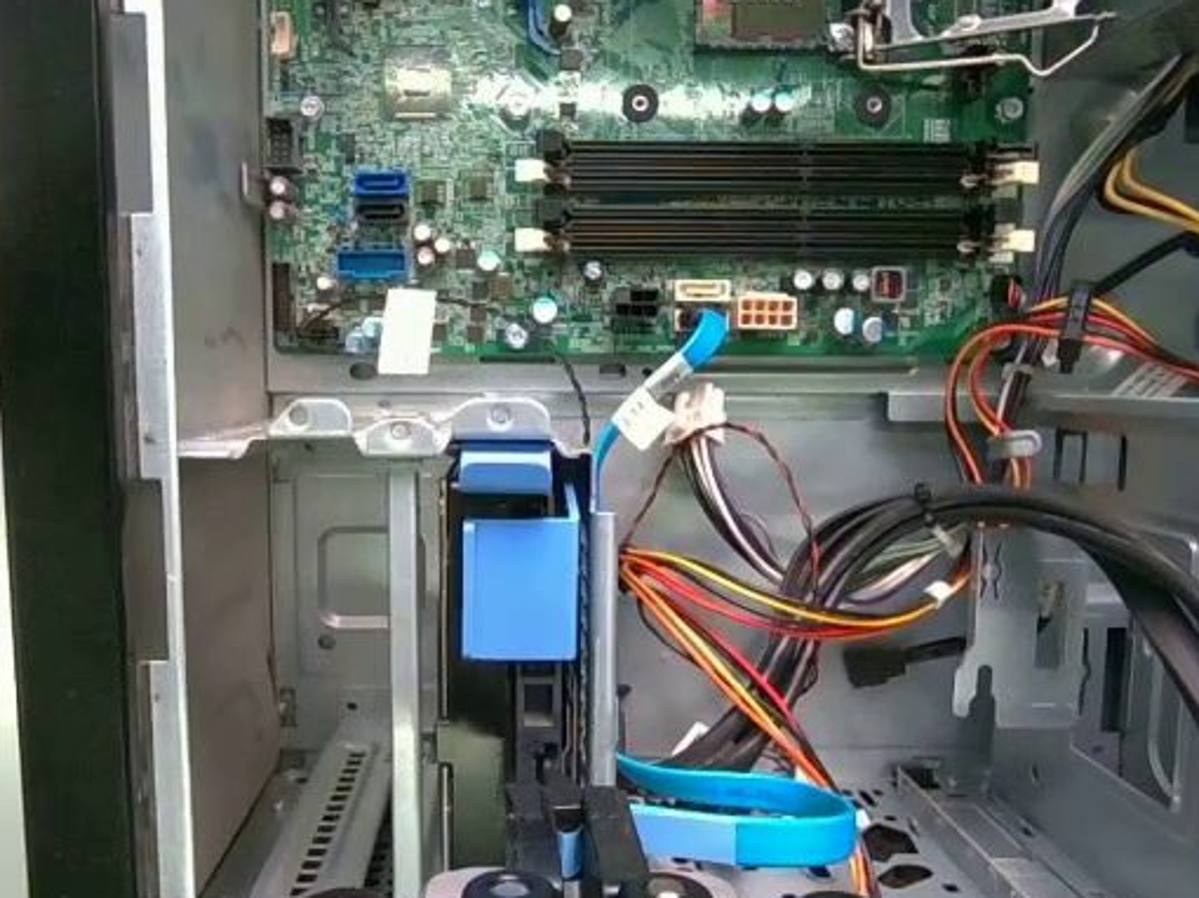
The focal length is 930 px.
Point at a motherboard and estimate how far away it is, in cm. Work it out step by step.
Location: (595, 118)
Edge pixels: (264, 125), (1026, 125)
Span in pixels = 1026 - 264 = 762 px
Real span ~ 24.4 cm
Distance = focal length * real span / span in pixels = 930 * 24.4 / 762 = 29.8 cm
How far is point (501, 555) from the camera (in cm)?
16.9
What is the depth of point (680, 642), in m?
0.260
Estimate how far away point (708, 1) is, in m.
0.293
